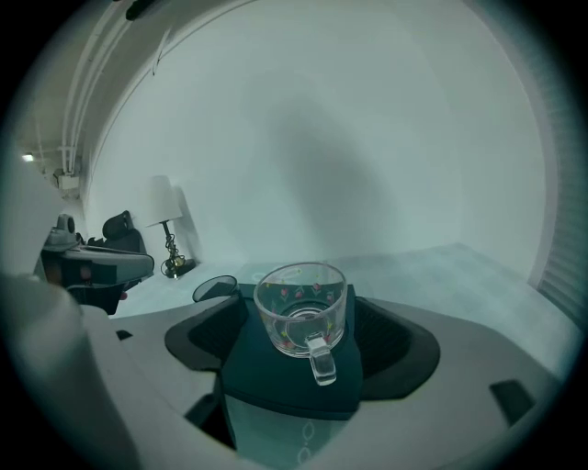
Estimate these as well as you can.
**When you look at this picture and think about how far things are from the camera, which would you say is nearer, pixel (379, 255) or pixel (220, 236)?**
pixel (379, 255)

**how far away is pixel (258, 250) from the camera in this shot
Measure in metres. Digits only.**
0.448

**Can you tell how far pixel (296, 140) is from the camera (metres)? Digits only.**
0.338

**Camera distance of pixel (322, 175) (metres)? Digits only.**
0.351

